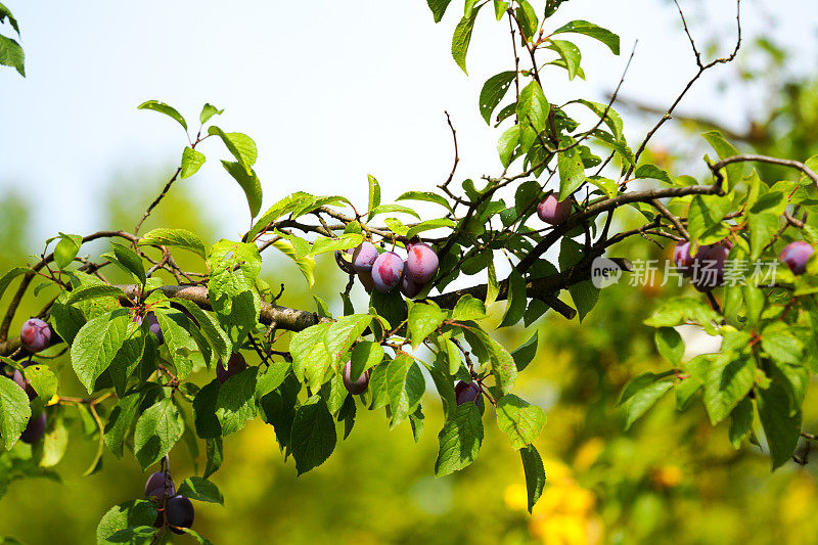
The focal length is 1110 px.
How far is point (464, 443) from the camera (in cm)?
96.5
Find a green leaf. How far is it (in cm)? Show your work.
Location: (778, 423)
Edge pixels: (771, 383), (785, 462)
Size in the image = √((785 − 771)² + (462 − 383)²) = 80 px
True size ≈ 6.2 cm
Distance from the camera = focal length × true size / size in the image = 1110 × 6.2 / 80 = 86.0 cm
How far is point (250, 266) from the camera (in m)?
0.958
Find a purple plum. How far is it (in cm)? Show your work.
Location: (710, 265)
Edge pixels: (699, 290), (721, 240)
Size in the image = √((721 − 699)² + (290 − 240)²) = 55 px
True size ≈ 4.6 cm
Distance from the camera = focal length × true size / size in the image = 1110 × 4.6 / 55 = 92.8 cm
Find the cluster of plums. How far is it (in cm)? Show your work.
Location: (393, 267)
Edge pixels: (338, 263), (437, 270)
Size in the image = √((437 − 338)² + (270 − 263)²) = 99 px
True size ≈ 9.0 cm
Distance from the camera = focal length × true size / size in the image = 1110 × 9.0 / 99 = 100.9 cm
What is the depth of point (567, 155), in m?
0.986
